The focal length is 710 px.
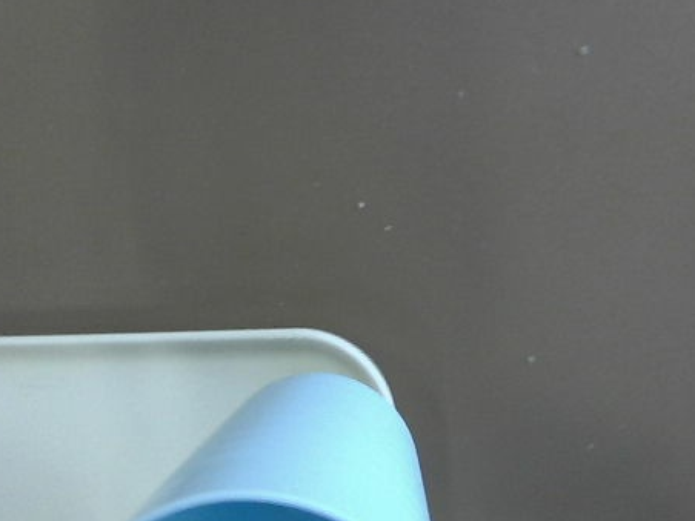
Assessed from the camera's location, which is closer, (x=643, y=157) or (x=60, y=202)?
(x=643, y=157)

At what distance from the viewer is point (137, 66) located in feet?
0.888

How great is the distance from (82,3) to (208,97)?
0.204 feet

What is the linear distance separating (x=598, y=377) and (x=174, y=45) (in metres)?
0.198

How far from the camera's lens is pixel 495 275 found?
254 millimetres

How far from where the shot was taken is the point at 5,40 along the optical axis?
0.918ft

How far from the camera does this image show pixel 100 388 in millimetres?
288

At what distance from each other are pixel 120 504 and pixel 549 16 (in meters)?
0.248

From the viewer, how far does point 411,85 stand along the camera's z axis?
9.91 inches

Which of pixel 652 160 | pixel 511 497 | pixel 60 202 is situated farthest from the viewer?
pixel 60 202

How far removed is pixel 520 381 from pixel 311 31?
148 mm

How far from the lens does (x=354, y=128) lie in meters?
0.257

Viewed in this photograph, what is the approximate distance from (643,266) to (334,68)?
130 millimetres

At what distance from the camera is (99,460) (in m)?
0.292

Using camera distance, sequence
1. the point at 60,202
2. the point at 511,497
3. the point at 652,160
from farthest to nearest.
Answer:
the point at 60,202 → the point at 511,497 → the point at 652,160

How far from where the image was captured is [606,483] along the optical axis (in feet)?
0.838

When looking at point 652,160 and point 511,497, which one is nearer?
point 652,160

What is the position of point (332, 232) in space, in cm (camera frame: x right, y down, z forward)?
(-0.5, -1.0, 26.4)

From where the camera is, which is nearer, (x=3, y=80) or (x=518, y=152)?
(x=518, y=152)

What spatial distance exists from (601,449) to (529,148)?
111 mm

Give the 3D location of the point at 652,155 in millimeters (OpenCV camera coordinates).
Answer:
(105, -36, 239)

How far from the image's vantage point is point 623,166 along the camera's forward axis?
24.1 centimetres

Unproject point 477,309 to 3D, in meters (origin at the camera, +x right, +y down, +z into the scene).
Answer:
(0.047, 0.018, 0.257)
